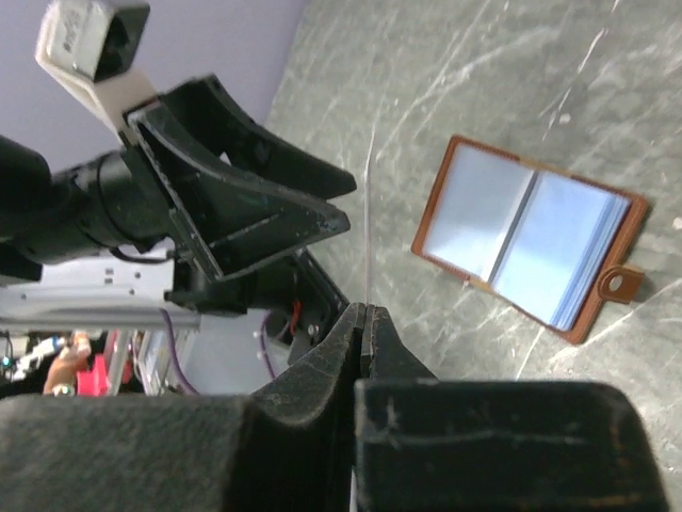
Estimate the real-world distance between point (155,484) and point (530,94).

about 38.3cm

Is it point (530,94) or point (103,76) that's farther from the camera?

point (530,94)

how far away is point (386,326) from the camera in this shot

about 11.5cm

